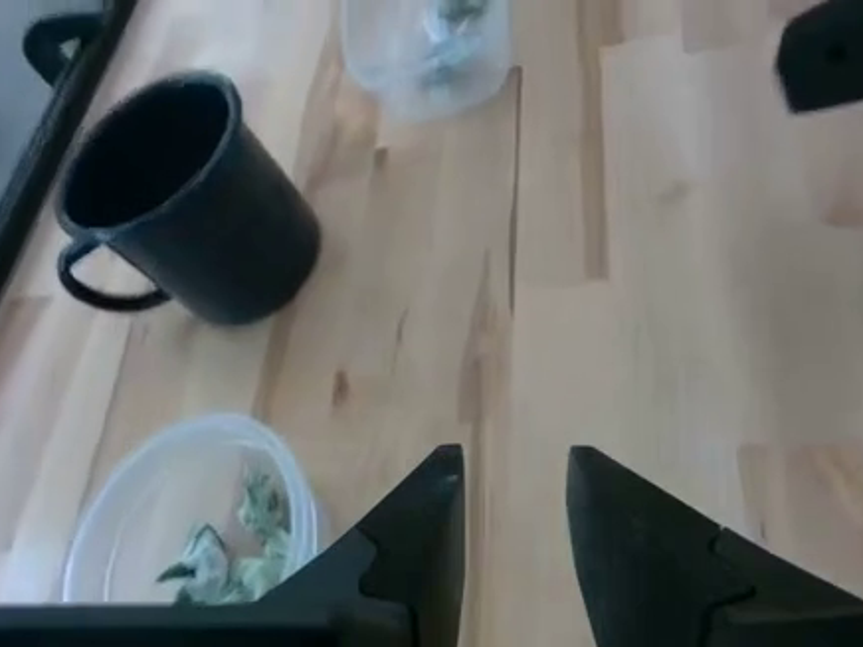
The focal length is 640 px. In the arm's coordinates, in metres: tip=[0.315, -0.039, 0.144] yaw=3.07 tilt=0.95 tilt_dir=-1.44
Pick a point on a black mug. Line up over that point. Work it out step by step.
Black mug: pixel (196, 194)
Where the gripper would land: (598, 626)
Error right in the image ≈ -0.141 m
Error up in the image ≈ 0.164 m
Image right, in the arm's axes = (cos(yaw), sin(yaw)) = (cos(3.07), sin(3.07)) = (-0.997, 0.072)
Image up, in the arm's axes = (-sin(yaw), cos(yaw)) = (-0.072, -0.997)
Move = error right · image right + error up · image up = -0.141 · (-0.997, 0.072) + 0.164 · (-0.072, -0.997) = (0.129, -0.174) m
New position = tip + move = (0.315, -0.039) + (0.129, -0.174) = (0.444, -0.213) m
Length of the move = √(0.129² + (-0.174)²) = 0.217 m
Lined up to begin with (within 0.02 m)? 0.217 ≥ 0.02, so no
